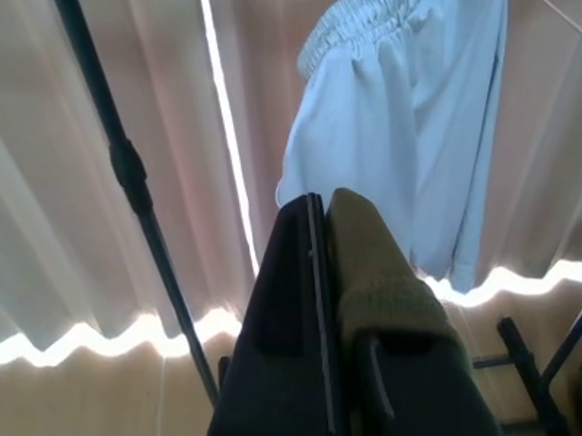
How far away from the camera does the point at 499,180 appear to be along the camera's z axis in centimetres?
99.5

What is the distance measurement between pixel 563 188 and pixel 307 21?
66.8 centimetres

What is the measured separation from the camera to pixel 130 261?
1.098 meters

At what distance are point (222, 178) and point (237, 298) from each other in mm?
383

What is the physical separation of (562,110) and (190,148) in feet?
2.303

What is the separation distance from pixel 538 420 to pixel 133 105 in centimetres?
107.9

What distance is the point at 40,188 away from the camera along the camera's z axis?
3.062ft

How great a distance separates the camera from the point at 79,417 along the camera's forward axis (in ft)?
3.781

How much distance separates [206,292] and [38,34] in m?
0.692

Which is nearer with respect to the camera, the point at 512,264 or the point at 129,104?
the point at 129,104

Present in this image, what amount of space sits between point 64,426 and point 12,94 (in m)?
0.801

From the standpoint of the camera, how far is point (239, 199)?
0.967m

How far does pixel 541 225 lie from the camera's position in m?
1.089

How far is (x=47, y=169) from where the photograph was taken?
2.967ft

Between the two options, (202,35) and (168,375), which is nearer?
(202,35)

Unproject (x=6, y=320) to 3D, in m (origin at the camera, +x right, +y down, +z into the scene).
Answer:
(-0.734, 0.264, 1.205)

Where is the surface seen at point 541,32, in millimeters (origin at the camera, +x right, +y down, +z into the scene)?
(417, -308, 793)

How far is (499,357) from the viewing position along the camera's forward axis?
1154mm

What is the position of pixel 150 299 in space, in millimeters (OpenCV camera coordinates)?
(-354, 207, 1190)

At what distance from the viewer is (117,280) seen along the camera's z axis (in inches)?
44.85

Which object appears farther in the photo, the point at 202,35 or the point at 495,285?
the point at 495,285
